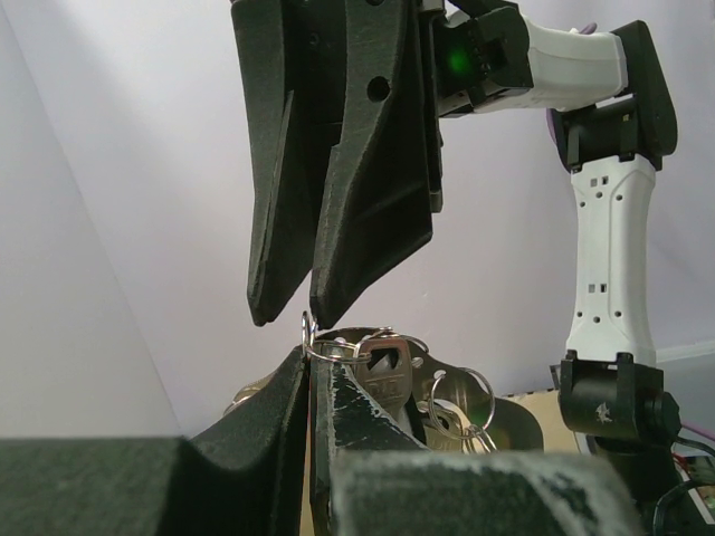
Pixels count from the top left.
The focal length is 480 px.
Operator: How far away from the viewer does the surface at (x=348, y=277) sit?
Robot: That's 14.7 cm.
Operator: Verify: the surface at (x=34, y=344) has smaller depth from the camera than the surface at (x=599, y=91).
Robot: nope
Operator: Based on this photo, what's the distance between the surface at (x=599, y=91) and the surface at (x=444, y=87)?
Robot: Best guess: 20.7 cm.
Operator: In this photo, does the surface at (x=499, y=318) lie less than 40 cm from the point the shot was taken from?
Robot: nope
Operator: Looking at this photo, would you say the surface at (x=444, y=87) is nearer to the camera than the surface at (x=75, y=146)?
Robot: yep
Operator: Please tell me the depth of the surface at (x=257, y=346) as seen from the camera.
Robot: It's about 88.9 cm away.
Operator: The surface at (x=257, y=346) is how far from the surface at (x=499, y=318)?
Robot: Close to 43.5 cm.
